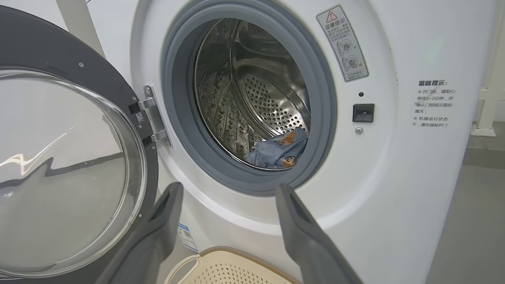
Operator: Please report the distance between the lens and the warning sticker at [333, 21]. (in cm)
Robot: About 24.6 cm from the camera.
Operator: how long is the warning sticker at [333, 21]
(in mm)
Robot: 80 mm, roughly.
